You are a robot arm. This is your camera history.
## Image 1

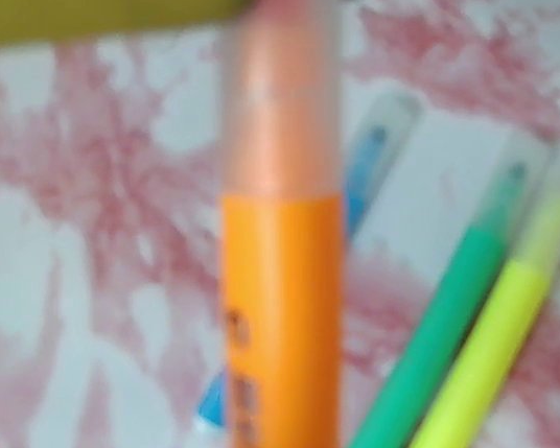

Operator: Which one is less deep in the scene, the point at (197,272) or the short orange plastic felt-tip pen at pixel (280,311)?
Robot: the short orange plastic felt-tip pen at pixel (280,311)
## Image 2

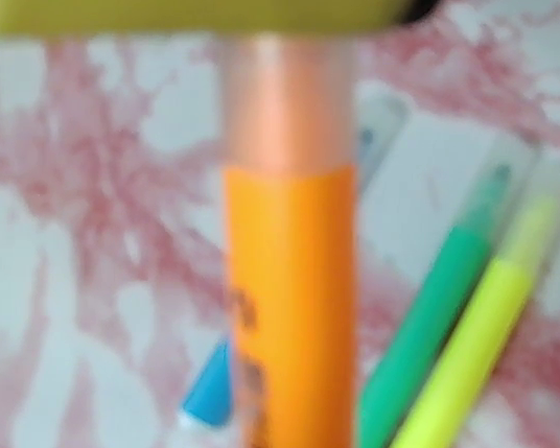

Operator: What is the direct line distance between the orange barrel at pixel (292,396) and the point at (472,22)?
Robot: ~210 mm
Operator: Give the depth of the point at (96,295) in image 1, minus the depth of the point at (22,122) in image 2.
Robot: -52 mm
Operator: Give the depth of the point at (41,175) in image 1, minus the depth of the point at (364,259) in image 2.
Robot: 78 mm
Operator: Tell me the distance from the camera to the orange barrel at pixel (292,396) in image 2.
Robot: ~84 mm
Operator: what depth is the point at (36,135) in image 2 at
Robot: ~325 mm
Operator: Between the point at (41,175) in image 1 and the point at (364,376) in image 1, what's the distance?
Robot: ~182 mm
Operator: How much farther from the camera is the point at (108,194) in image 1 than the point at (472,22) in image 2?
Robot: 41 mm
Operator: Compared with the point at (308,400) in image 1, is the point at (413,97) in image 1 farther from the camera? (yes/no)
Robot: yes
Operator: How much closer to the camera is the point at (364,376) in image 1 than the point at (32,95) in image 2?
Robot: 112 mm
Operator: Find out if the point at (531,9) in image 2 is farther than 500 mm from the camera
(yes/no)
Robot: no
